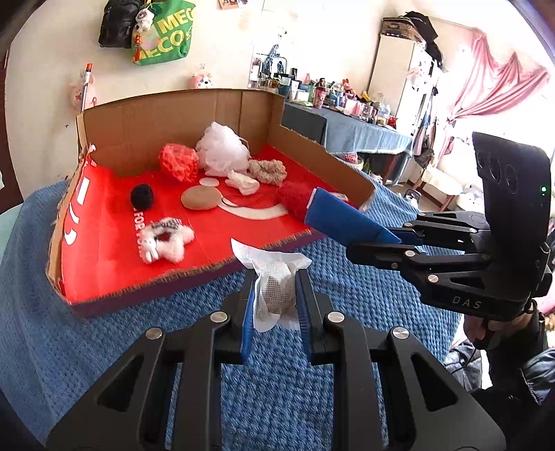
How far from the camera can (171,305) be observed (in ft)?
0.534

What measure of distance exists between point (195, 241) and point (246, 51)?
4.643 feet

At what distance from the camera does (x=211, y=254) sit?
0.695ft

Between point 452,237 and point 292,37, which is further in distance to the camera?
point 292,37

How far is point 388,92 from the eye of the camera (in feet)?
5.259

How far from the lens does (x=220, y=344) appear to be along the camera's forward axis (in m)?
0.067

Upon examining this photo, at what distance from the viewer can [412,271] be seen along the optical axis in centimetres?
11.1

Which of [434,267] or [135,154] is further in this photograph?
[135,154]

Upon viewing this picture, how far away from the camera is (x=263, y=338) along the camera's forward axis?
15.8 cm

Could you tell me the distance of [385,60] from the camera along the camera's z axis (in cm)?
147.8

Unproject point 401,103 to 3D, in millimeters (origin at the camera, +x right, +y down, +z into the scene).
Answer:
(1200, -1121, 1541)

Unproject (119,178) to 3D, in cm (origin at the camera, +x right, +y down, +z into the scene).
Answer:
(-26.8, -7.4, 29.1)

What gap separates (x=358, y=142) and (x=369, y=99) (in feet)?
2.807

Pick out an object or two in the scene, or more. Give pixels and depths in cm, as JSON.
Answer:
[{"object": "black pompom", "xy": [142, 196], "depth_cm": 23.7}, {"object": "cluttered table", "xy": [347, 125], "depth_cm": 102.0}, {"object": "cardboard box", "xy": [173, 115], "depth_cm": 29.3}, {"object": "white plush toy", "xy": [167, 243], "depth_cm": 19.6}]

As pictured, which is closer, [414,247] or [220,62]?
[414,247]

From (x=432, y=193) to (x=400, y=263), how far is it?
2860 mm

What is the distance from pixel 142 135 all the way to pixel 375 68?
232.8 centimetres

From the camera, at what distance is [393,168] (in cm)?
172.3
